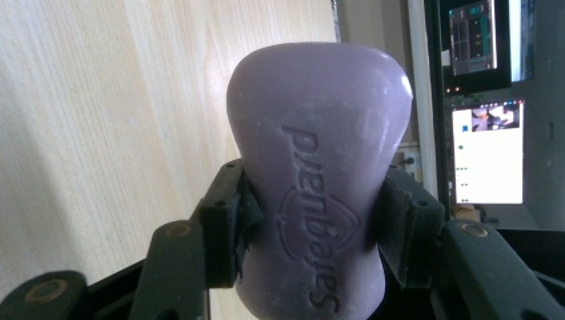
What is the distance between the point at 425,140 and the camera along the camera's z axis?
58.83 inches

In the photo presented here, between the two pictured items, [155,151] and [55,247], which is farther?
[155,151]

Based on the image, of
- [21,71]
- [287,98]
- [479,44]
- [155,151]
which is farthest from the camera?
[479,44]

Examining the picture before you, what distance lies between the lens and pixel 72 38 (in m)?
0.141

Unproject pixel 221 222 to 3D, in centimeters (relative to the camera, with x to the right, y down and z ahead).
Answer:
(-1.3, 1.4, 6.4)

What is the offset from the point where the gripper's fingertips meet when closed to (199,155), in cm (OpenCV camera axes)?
(-7.0, -1.0, 10.0)

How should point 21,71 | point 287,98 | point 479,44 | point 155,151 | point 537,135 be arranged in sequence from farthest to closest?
point 537,135 > point 479,44 > point 155,151 > point 21,71 > point 287,98

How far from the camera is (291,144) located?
0.208 feet

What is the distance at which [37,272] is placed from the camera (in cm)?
12.5

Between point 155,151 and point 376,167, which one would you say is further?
point 155,151

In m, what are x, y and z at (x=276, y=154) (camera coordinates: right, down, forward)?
(-0.001, -0.001, 0.065)

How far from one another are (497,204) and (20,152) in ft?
6.794

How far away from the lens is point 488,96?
1.645m

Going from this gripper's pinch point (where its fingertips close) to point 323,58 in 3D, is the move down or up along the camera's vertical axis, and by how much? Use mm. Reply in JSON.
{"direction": "up", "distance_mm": 29}

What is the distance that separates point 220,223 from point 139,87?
0.141 m

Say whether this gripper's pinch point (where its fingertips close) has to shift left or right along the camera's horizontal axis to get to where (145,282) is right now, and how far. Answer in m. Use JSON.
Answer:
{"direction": "left", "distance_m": 0.032}

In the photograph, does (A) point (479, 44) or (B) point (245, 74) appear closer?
(B) point (245, 74)

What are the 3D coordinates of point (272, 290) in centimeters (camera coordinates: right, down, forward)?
(-0.3, 3.4, 7.5)

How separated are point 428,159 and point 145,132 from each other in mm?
1574

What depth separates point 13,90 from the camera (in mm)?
121

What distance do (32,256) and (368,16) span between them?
6.215ft

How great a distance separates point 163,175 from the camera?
18.4cm

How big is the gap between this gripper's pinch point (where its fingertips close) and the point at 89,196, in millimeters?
111

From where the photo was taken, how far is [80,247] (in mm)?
140

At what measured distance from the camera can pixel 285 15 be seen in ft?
1.127

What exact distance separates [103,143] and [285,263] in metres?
0.129
